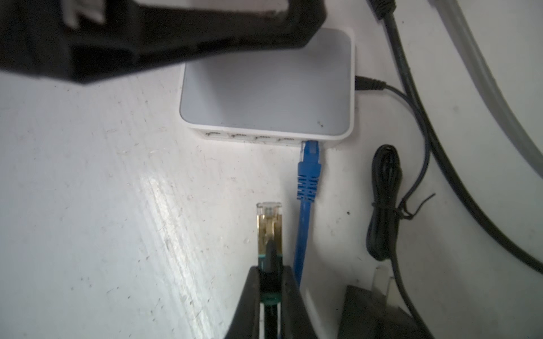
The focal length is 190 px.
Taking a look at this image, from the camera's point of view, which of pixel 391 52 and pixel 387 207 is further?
pixel 391 52

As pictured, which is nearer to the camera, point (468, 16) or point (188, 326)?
point (188, 326)

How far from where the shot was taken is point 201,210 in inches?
4.86

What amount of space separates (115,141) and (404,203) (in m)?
0.20

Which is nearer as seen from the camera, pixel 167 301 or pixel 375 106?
pixel 167 301

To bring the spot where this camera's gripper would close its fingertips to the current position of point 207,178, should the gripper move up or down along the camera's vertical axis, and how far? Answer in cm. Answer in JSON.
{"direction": "up", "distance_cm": 4.3}

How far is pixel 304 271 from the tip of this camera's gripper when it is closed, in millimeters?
36

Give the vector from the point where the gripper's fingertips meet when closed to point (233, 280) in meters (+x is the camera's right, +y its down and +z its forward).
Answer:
(-0.022, 0.016, 0.024)

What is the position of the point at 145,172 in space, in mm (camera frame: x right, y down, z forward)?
(-83, 4, 126)

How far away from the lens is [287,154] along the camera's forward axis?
0.13 meters

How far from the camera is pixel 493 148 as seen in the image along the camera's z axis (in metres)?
0.14

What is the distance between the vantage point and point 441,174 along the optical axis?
0.430 feet

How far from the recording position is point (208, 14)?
61 millimetres

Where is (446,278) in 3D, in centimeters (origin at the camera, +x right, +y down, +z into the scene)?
(11.3, 6.7, 12.2)

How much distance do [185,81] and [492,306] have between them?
231 millimetres

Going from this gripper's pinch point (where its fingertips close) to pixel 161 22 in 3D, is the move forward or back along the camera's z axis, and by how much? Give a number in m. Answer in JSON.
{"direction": "back", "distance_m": 0.040}

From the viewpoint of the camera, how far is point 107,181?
0.12 metres

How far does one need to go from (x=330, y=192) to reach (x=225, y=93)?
88 millimetres

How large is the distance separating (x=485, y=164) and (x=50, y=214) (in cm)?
29.2

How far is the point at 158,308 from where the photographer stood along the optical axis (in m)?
0.12

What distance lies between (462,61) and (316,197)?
148 mm

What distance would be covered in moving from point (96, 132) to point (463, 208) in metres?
0.25

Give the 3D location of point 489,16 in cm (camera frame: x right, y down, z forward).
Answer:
(17.1, -11.1, 14.9)

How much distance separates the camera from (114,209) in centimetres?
12.2

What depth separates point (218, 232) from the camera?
0.12 meters
